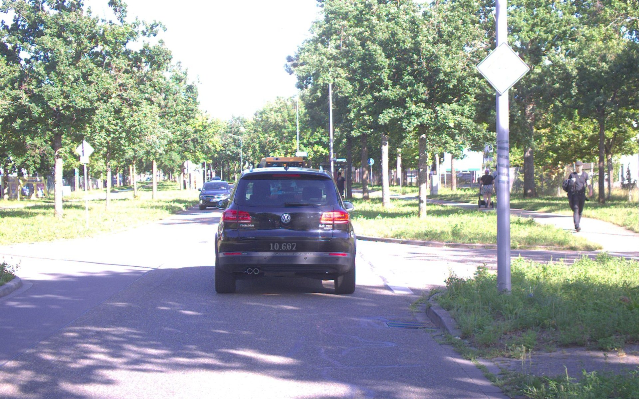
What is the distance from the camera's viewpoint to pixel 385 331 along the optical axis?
11.5 meters

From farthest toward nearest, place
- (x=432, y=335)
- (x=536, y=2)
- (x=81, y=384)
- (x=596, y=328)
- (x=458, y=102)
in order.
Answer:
1. (x=536, y=2)
2. (x=458, y=102)
3. (x=432, y=335)
4. (x=596, y=328)
5. (x=81, y=384)

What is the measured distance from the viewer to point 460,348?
414 inches

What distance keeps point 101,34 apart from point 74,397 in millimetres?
34483

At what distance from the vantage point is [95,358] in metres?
9.78

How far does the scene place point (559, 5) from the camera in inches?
2007

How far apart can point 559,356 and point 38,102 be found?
32.7 meters

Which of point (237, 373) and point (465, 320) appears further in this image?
point (465, 320)

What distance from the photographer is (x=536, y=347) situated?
32.1ft

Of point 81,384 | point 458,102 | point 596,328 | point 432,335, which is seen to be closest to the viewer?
point 81,384

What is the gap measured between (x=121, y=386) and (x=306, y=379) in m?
1.41

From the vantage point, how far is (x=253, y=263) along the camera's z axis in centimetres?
1384

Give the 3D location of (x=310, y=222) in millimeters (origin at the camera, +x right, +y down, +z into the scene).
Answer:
(-85, 334, 13875)

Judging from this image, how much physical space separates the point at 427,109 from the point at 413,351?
78.7 feet

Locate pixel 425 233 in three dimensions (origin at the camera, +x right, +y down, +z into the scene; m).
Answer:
(2.64, 0.94, 28.01)

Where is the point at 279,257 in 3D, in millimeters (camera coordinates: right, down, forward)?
(-459, 754, 13896)

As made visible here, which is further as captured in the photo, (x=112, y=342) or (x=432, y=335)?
(x=432, y=335)

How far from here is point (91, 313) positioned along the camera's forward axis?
13.0 metres

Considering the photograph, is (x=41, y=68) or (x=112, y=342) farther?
(x=41, y=68)

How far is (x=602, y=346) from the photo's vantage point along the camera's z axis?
9860mm

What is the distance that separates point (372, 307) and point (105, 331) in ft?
11.7

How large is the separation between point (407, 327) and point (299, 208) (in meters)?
2.43

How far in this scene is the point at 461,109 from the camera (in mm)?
33331
